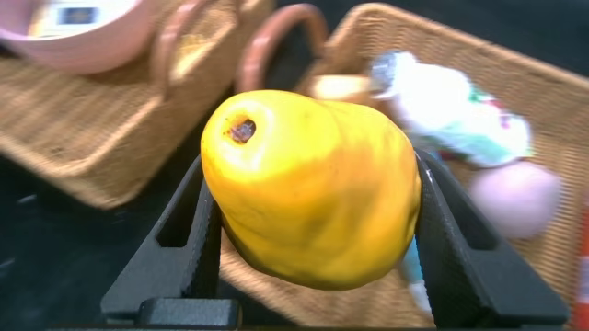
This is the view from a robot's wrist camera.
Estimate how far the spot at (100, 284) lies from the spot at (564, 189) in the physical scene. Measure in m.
Approx. 0.429 metres
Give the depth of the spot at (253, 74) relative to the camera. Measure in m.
Approx. 0.195 metres
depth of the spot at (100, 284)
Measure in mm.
Approx. 236 millimetres
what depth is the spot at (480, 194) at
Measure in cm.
Approx. 24.0 centimetres
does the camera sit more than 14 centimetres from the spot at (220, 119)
No
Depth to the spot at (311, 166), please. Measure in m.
Approx. 0.072 metres
